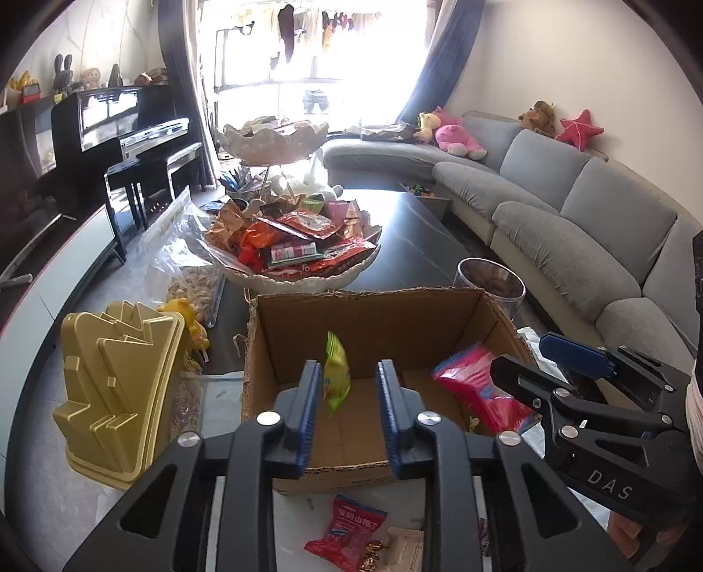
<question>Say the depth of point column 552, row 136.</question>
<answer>126 centimetres.</answer>
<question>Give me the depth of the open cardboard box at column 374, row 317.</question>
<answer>26 centimetres.</answer>
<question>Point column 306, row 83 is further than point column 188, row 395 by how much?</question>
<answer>268 centimetres.</answer>
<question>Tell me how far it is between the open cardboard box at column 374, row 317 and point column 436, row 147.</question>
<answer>223 centimetres.</answer>
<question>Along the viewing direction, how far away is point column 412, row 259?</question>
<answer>58 centimetres.</answer>
